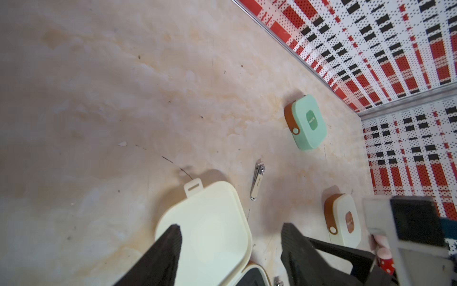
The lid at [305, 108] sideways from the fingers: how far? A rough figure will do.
right: 16 centimetres

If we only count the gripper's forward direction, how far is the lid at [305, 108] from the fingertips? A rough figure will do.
28 centimetres

